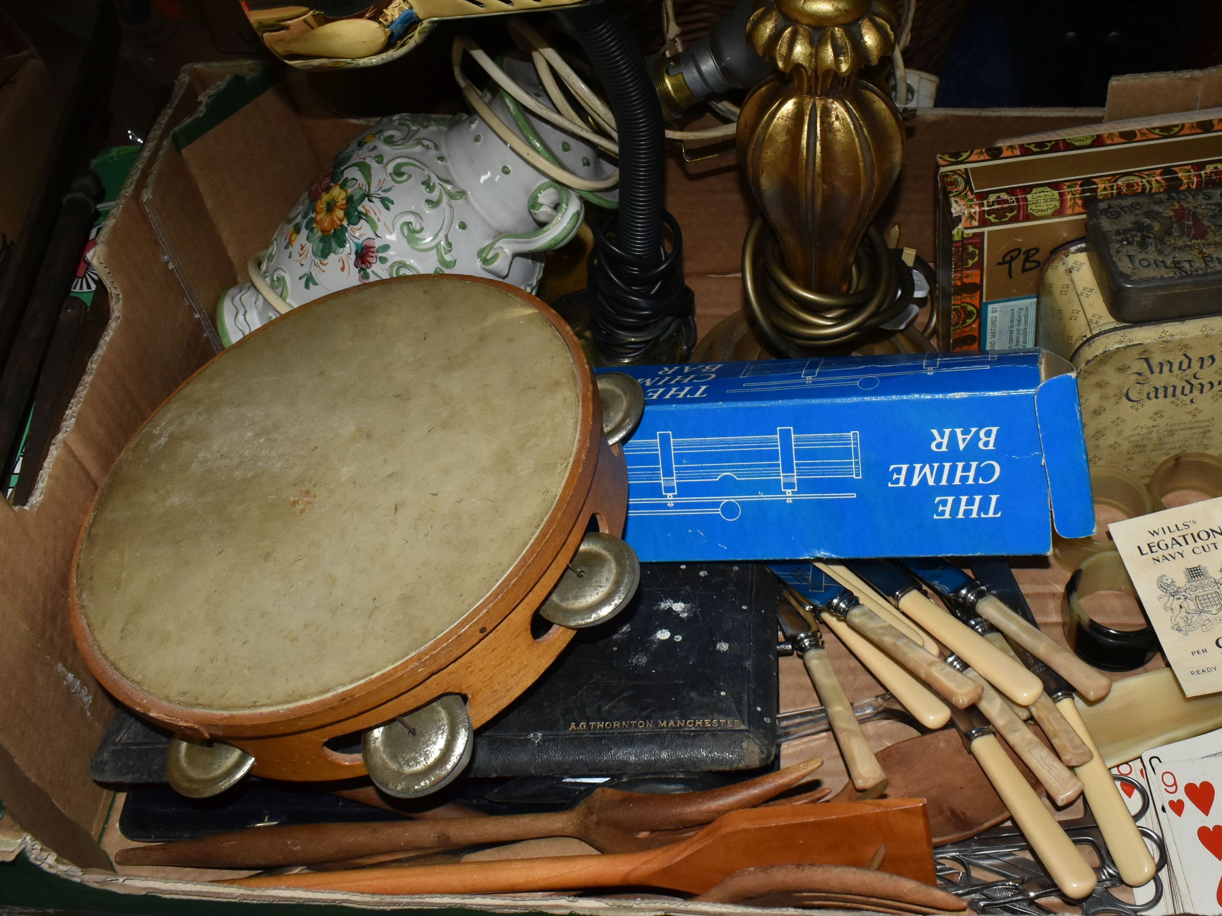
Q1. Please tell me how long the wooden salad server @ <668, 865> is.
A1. Approximately 0.351 m.

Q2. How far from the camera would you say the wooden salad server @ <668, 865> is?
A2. Approximately 0.606 m.

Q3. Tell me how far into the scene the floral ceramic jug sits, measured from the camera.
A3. Approximately 0.718 m.

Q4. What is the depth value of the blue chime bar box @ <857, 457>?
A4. Approximately 0.652 m.

